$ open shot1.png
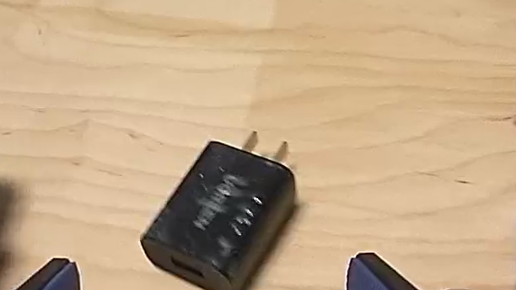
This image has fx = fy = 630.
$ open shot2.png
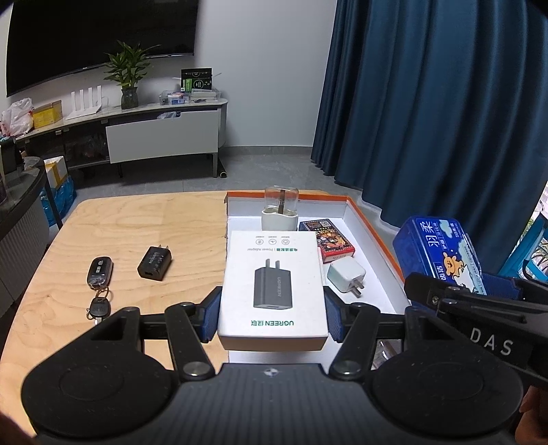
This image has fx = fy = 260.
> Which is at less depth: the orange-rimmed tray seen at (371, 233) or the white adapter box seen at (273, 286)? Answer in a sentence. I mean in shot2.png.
Looking at the orange-rimmed tray seen at (371, 233) and the white adapter box seen at (273, 286), what sits nearer the lens is the white adapter box.
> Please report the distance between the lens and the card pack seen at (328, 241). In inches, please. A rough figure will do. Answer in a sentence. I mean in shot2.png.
The camera's distance to the card pack seen at (328, 241) comes out to 15 inches.
